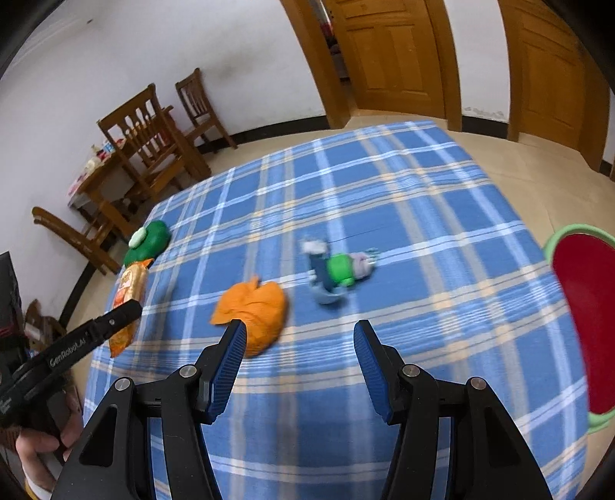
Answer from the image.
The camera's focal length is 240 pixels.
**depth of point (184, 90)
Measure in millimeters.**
1593mm.

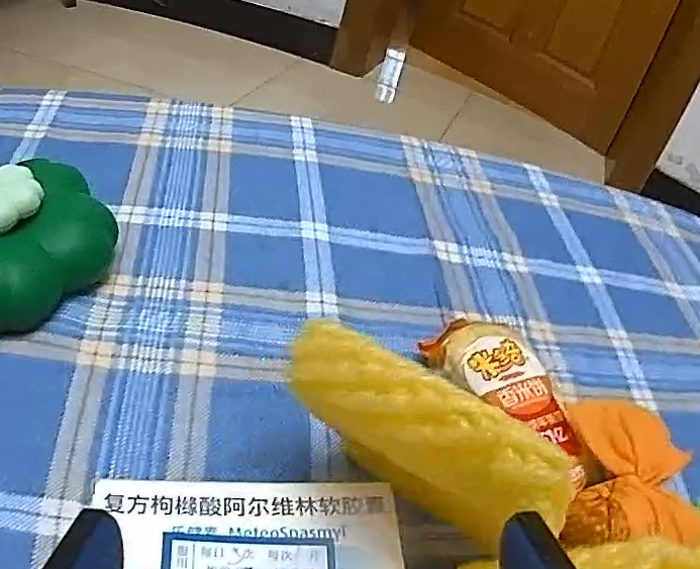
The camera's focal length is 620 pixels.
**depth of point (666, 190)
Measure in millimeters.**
1612mm.

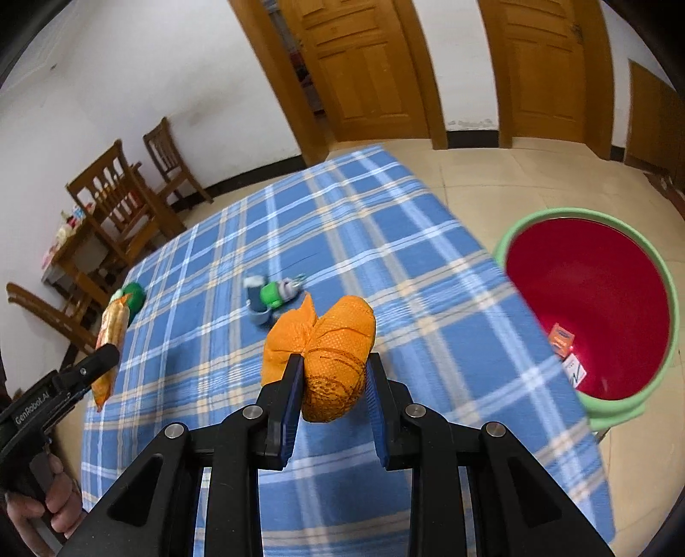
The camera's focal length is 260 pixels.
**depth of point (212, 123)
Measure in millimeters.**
1498mm.

